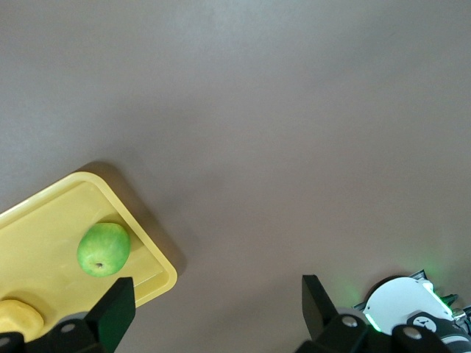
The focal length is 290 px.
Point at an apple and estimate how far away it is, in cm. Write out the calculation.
Pixel: (103, 249)
Opposite edges: (103, 223), (103, 276)
Size in pixels = 276 - 223 = 53 px
Actual size: about 8.2 cm
Depth = focal length * actual size / size in pixels = 290 * 8.2 / 53 = 44.9 cm
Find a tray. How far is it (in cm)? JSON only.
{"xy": [44, 236], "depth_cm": 46.5}
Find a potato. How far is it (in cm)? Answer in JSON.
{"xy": [18, 315], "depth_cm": 48.4}
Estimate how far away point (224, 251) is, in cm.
54.4
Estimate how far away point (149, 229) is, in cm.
50.0
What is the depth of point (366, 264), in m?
0.622
